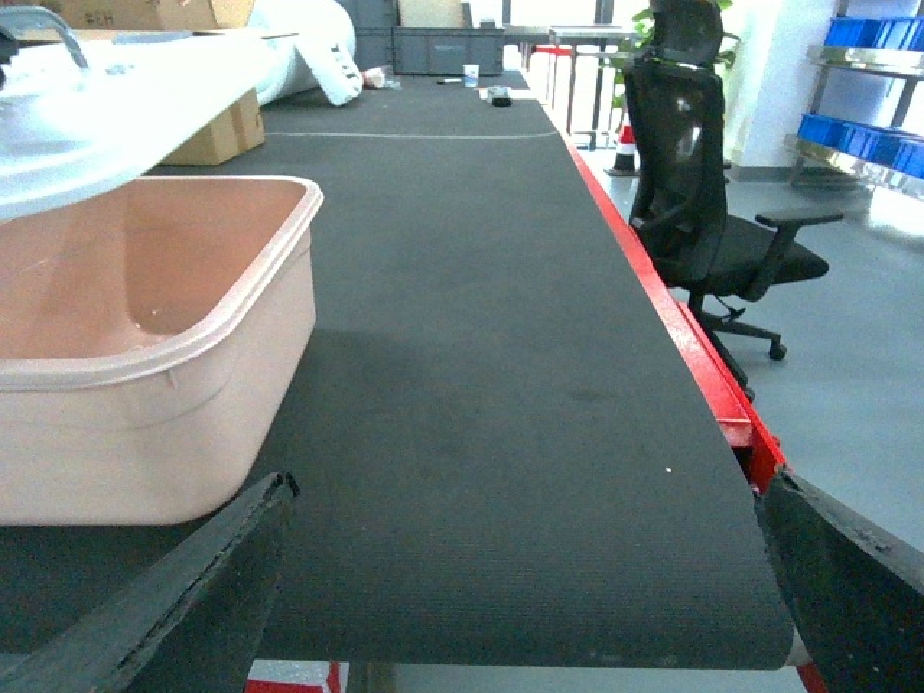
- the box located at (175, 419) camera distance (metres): 0.307
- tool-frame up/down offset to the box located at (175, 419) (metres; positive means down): 0.111
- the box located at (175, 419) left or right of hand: left
